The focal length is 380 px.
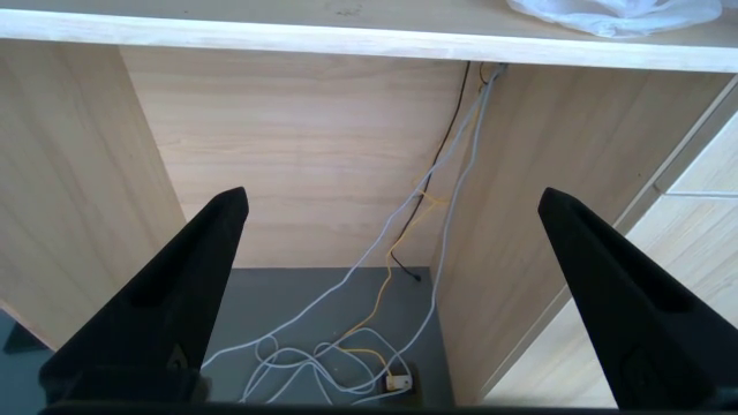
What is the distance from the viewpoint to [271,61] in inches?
29.88

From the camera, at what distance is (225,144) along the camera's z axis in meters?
0.89

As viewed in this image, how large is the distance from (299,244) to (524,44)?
0.98 m

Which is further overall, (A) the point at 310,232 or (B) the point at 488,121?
(A) the point at 310,232

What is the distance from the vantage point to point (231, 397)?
103.0 cm

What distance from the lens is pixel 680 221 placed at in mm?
434

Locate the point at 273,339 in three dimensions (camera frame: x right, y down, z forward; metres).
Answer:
(-0.275, 0.322, 1.090)

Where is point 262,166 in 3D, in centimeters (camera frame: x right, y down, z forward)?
(-26.5, -13.7, 93.7)

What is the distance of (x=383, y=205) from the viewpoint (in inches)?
41.60

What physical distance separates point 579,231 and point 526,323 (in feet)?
2.01

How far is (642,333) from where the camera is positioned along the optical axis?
0.09 meters

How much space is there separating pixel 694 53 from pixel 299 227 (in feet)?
3.13

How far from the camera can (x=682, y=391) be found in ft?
0.25

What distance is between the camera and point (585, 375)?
75.6 centimetres

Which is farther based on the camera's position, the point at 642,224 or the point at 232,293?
the point at 232,293

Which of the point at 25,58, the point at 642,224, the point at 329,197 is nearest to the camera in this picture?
the point at 642,224

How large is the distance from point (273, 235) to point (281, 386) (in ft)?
1.31

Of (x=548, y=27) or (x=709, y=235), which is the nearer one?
(x=548, y=27)

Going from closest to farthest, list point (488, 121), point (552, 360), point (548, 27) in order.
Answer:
point (548, 27)
point (552, 360)
point (488, 121)

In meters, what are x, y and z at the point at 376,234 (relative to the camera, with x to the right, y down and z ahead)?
(0.012, 0.033, 1.139)

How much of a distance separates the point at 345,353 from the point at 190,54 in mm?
808

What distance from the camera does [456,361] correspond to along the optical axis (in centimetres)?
101.5

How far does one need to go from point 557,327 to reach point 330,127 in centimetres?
59.8
